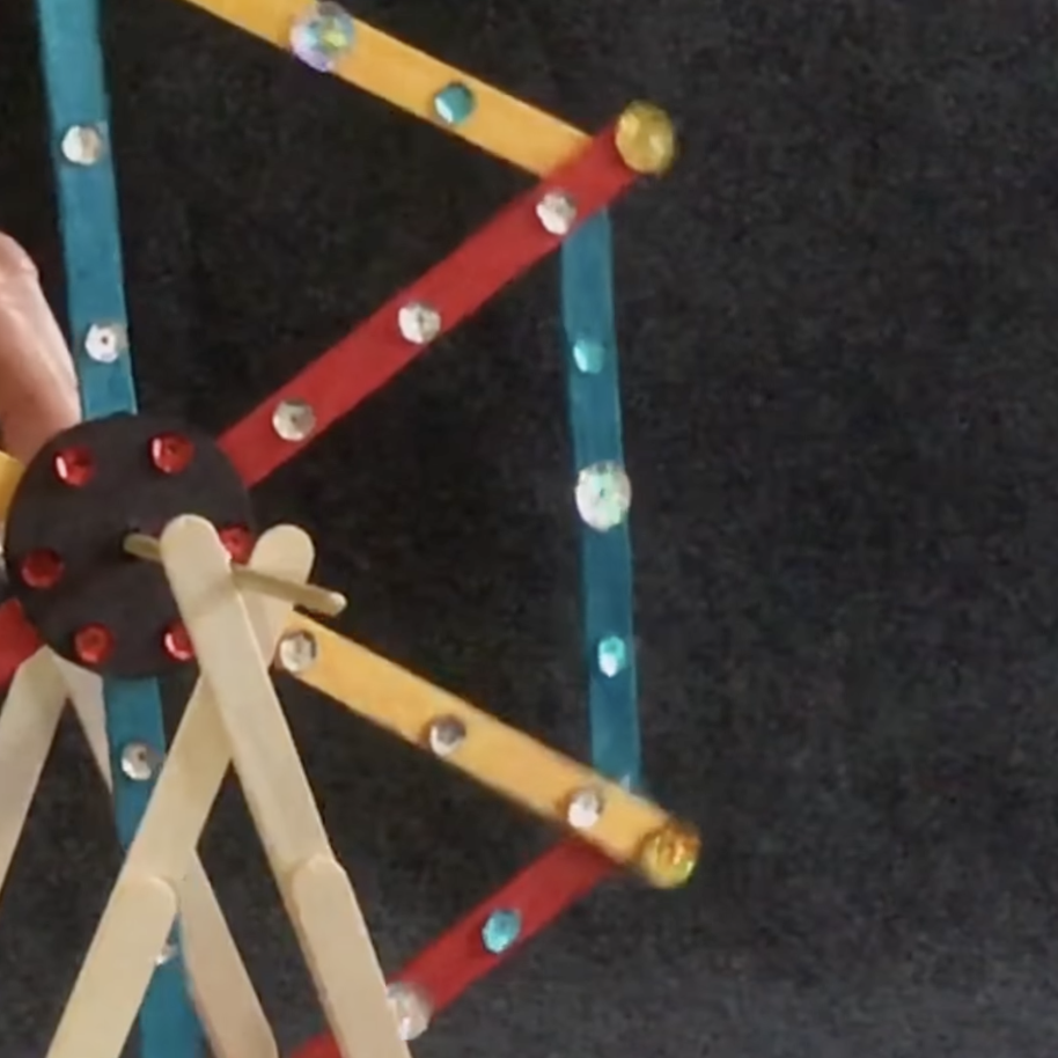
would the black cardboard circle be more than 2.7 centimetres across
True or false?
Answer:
true
